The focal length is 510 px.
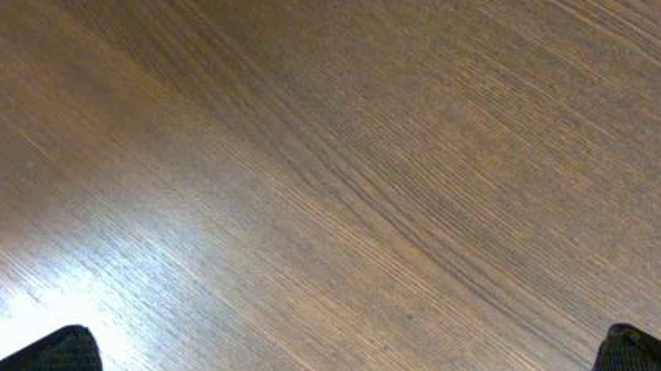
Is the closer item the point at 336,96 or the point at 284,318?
the point at 336,96

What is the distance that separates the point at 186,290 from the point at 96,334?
0.086 m

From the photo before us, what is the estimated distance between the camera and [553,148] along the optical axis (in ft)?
0.936

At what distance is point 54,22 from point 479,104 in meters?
0.307

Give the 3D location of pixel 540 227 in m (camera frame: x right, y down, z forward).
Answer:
(0.122, 0.024, 0.291)

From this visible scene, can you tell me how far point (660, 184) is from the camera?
27.1 centimetres

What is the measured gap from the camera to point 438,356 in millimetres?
316

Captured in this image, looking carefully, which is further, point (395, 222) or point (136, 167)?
point (136, 167)

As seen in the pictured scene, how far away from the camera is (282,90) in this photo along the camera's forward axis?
32.9 centimetres

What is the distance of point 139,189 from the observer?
1.202 feet

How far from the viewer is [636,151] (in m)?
0.273

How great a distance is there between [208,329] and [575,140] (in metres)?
0.267

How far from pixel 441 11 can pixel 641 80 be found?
11.7cm

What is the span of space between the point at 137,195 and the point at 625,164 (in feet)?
1.031

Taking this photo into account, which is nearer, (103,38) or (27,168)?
(103,38)

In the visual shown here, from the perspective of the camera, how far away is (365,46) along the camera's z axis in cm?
31.1

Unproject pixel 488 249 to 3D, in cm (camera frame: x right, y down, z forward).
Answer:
(9.4, 3.8, 30.1)

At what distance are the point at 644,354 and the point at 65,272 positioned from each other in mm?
401

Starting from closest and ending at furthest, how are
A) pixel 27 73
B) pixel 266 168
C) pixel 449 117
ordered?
pixel 449 117 → pixel 266 168 → pixel 27 73

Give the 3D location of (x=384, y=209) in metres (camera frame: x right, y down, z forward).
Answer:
(0.034, 0.015, 0.317)

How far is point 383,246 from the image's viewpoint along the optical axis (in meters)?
0.319

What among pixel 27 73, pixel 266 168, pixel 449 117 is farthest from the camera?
pixel 27 73

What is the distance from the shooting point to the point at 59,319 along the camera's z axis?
0.398 metres
